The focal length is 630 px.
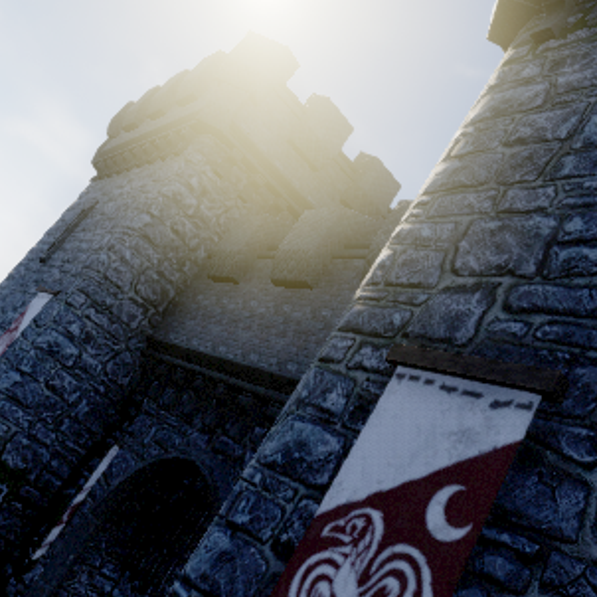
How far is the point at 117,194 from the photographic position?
65.4 feet

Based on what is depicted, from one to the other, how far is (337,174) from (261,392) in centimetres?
960

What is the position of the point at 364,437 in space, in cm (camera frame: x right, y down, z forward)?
(58, 119, 568)

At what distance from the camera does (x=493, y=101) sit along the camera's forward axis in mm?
8064

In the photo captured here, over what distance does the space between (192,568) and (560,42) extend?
7.48 metres

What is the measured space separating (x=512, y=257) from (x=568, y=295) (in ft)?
2.72

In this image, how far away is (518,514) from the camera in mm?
4387

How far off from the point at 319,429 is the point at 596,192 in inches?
135

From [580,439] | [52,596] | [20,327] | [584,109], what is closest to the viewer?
[580,439]

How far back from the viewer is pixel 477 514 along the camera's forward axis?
4.49 m

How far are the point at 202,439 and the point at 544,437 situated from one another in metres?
9.15

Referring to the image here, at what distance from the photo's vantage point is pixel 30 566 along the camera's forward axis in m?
14.2

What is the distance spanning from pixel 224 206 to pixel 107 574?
30.9 ft

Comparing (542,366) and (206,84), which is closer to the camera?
(542,366)

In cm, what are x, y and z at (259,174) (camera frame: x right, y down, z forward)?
(-111, -359, 1785)

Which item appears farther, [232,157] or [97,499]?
[232,157]

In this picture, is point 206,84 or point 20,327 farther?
point 206,84

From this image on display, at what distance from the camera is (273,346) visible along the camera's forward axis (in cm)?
1225

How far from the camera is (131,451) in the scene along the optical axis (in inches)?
568

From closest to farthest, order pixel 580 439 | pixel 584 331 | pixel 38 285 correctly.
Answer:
pixel 580 439 < pixel 584 331 < pixel 38 285

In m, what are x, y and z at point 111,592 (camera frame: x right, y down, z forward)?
(-3.96, 6.14, 13.99)

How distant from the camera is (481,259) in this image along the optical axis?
626 centimetres

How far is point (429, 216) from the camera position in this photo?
24.1ft
